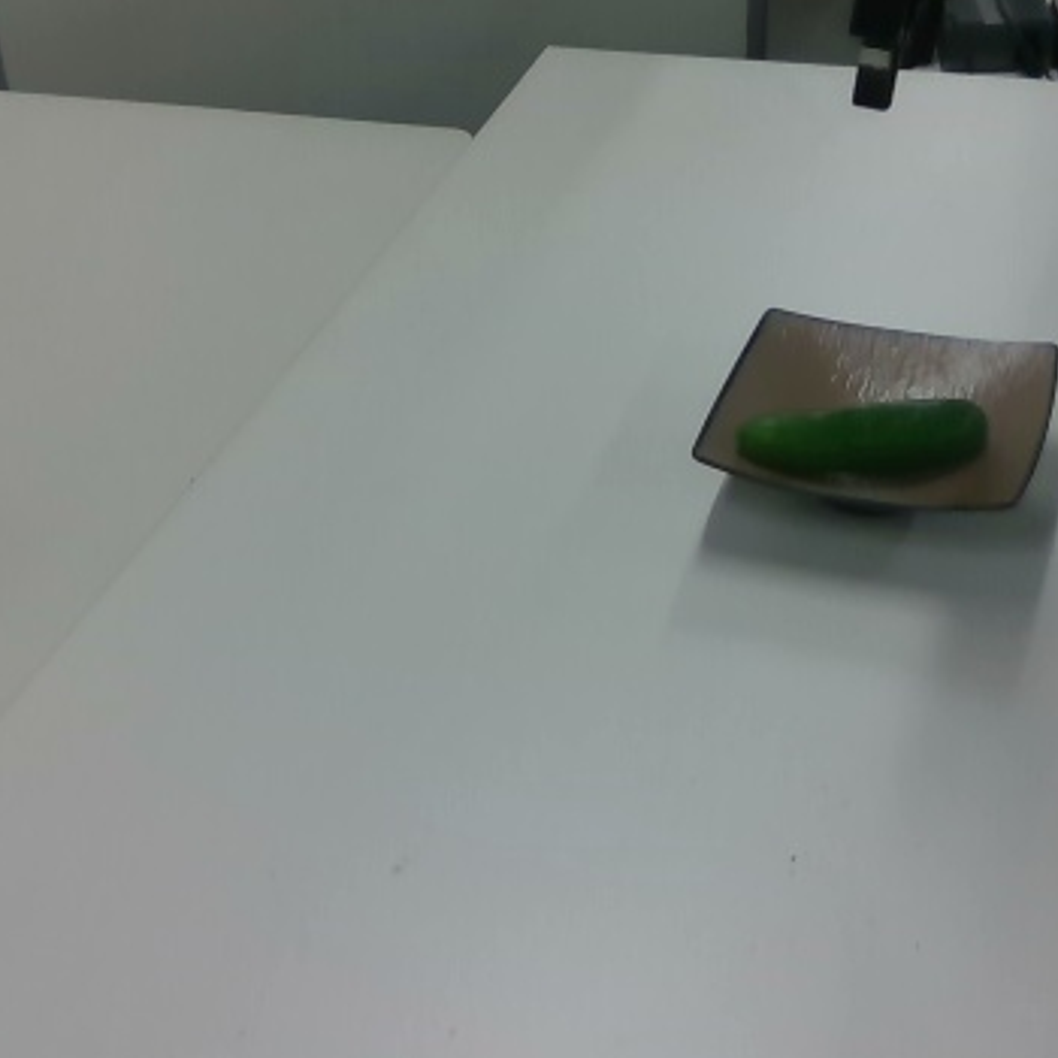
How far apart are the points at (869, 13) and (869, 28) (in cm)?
2.4
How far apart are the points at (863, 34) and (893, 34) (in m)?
0.017
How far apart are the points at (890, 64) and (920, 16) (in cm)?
9.2
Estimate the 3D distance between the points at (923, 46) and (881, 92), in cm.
9.9
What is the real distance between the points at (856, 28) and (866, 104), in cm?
5.6
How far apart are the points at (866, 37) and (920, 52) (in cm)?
12.3
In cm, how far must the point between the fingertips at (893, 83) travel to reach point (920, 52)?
4.4
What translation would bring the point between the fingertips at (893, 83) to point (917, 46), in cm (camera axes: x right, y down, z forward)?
2.1, -2.9, 2.7
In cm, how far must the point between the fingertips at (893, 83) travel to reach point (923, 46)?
4.5
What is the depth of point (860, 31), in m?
1.008
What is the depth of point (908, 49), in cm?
111.8
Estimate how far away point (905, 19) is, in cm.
101.7
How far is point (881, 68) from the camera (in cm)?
103.0
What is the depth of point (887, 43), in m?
1.006
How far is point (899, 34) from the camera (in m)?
1.004
